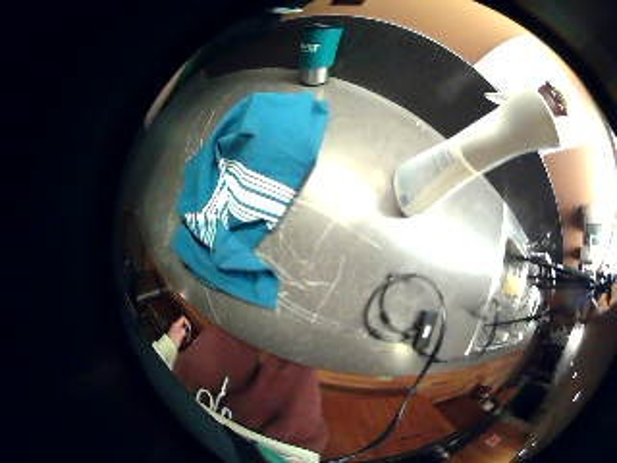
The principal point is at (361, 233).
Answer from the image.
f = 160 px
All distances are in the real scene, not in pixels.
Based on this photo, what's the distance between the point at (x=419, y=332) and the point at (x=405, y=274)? Approx. 0.130 meters.
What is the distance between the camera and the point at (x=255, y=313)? Approx. 0.204 meters.
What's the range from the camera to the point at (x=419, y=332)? Approx. 0.263 meters.
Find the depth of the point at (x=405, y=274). Approx. 0.272 meters.
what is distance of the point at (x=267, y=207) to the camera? Approx. 0.200 meters.
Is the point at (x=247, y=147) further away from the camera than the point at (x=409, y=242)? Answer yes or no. No.
